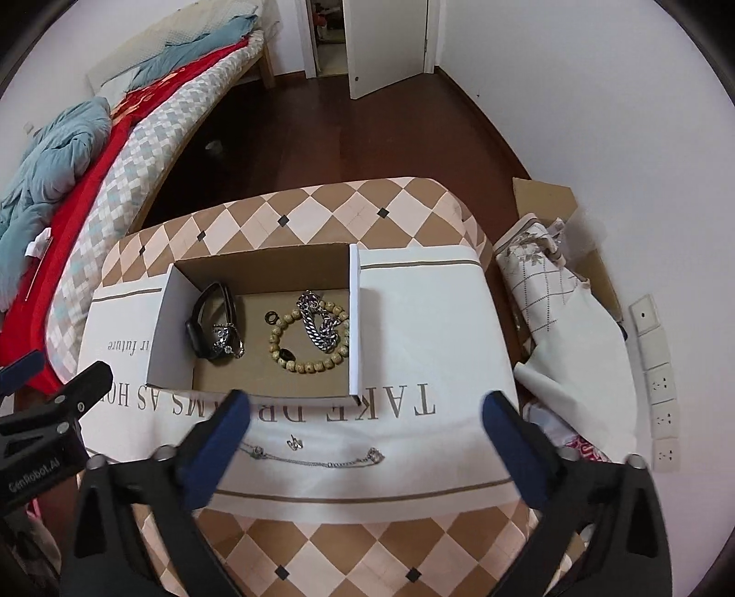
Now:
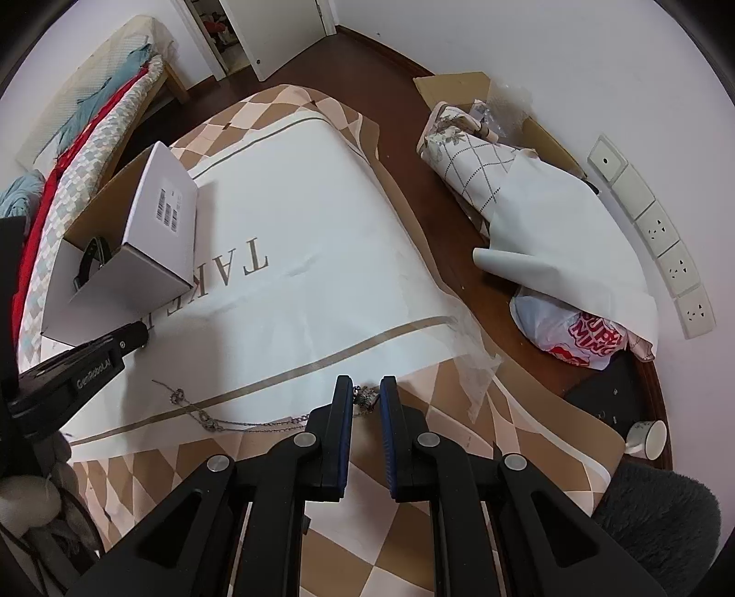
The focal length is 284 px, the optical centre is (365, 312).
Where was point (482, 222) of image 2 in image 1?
[529, 338]
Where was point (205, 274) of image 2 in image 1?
[375, 399]
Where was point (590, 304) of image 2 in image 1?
[589, 435]
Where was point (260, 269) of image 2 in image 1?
[428, 414]
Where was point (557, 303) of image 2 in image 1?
[565, 424]
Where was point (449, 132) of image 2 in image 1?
[530, 249]
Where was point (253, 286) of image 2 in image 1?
[421, 426]
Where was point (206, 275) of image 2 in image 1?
[377, 400]
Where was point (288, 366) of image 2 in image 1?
[438, 489]
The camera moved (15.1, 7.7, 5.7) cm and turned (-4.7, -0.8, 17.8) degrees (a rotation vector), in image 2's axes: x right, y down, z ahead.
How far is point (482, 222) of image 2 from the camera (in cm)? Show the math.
Same point in image 1: (529, 338)
Lens distortion: too large to triangulate
Depth by eye ≈ 52.9 cm
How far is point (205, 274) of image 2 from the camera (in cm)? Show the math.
Same point in image 1: (375, 399)
Lens distortion: too large to triangulate
Depth by eye ≈ 18.7 cm
